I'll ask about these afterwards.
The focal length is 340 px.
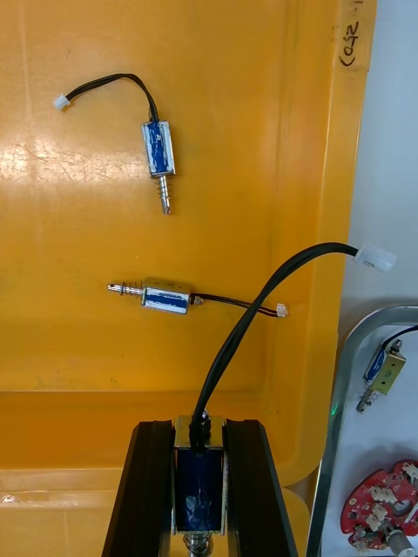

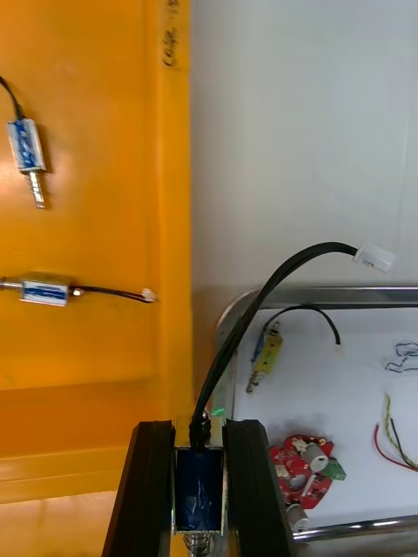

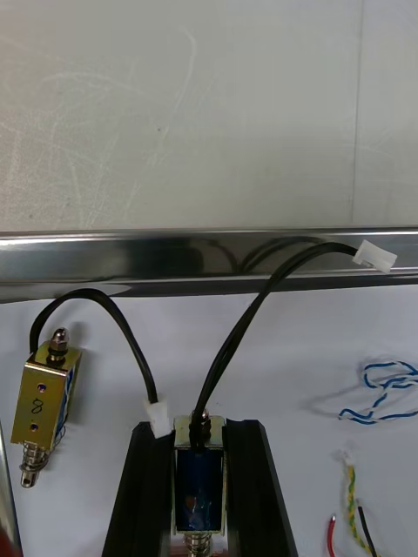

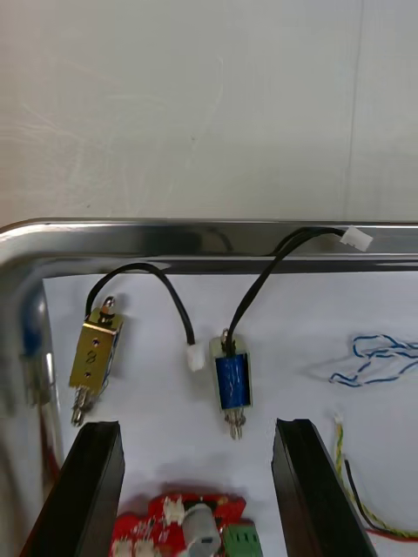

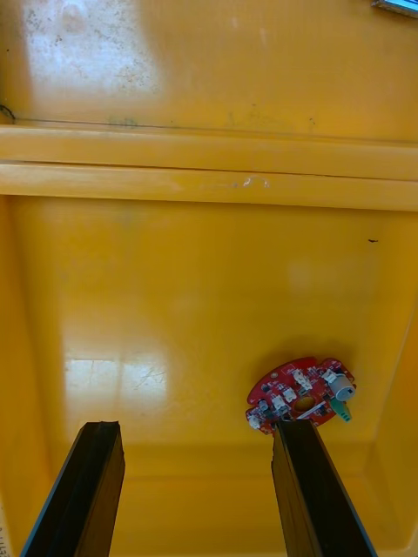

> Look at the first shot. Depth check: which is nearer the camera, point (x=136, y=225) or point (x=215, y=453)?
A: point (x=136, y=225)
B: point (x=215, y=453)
B
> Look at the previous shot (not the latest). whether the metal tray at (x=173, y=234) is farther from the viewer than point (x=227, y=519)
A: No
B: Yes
A
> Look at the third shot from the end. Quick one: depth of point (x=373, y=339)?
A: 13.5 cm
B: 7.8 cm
A
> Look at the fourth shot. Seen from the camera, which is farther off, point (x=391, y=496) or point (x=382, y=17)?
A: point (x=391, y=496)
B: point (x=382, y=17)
A
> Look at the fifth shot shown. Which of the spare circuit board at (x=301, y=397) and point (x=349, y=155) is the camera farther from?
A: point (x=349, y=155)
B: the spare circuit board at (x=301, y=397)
B
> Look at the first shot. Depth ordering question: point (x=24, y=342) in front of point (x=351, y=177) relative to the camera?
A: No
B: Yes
A
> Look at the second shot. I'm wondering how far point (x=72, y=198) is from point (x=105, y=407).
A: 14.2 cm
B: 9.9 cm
A
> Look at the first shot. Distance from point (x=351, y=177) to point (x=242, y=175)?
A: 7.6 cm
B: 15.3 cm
A
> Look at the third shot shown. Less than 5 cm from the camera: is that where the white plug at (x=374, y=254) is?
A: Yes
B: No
B
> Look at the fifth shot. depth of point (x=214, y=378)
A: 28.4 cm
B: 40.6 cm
A
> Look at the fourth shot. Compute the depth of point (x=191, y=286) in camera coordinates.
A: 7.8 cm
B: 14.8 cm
B
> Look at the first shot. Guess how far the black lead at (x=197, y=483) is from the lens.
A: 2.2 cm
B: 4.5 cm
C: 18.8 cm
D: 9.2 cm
D
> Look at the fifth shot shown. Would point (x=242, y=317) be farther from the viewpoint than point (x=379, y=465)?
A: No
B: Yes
A
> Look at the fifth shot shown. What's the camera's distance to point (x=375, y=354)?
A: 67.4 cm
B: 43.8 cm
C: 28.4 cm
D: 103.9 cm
C
